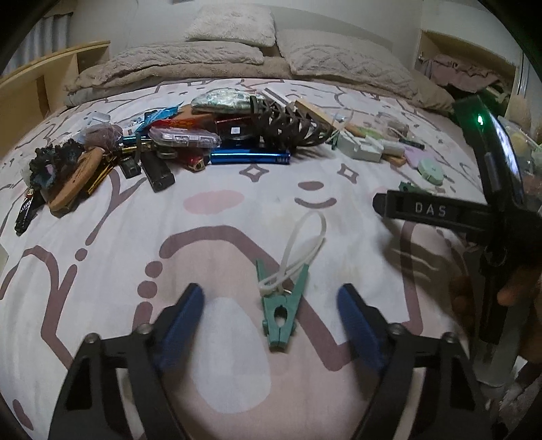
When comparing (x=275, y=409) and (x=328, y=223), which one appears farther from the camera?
(x=328, y=223)

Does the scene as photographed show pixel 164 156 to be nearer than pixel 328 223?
No

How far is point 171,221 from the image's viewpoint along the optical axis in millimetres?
144

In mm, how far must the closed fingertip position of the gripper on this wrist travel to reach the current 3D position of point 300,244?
35

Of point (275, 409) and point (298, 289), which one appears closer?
point (275, 409)

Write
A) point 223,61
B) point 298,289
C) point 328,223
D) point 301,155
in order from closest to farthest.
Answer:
1. point 298,289
2. point 328,223
3. point 301,155
4. point 223,61

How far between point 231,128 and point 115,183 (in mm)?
152

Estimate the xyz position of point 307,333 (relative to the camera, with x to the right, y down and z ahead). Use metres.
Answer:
(0.020, 0.053, 0.099)

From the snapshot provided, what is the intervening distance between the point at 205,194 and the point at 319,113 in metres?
0.22

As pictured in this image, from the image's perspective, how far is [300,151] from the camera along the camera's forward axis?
229mm

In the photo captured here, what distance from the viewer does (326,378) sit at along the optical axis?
8.3 cm

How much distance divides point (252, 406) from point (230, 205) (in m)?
0.14

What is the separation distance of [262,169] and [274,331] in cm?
15.0

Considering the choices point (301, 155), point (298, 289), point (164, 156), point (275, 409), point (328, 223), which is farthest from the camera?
point (301, 155)

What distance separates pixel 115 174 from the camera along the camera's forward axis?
18.8 centimetres

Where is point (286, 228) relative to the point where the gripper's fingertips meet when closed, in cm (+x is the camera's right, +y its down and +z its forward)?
(1.3, -3.7, 1.5)

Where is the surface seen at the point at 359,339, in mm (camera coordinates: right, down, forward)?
(41, 49, 79)

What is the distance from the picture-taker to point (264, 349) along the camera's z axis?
0.303ft

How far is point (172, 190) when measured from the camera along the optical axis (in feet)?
0.55

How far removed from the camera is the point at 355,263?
0.425ft

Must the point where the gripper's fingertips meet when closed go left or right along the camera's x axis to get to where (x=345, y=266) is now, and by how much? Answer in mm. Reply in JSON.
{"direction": "right", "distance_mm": 50}

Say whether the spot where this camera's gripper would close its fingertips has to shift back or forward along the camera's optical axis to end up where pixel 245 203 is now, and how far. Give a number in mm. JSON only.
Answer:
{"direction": "forward", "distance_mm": 30}

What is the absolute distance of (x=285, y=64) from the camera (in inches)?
23.47

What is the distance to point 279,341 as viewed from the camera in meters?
0.09

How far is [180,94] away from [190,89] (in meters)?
0.06

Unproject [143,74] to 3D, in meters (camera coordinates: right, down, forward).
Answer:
(-0.442, -0.554, 0.471)

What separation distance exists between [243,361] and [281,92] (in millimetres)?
544
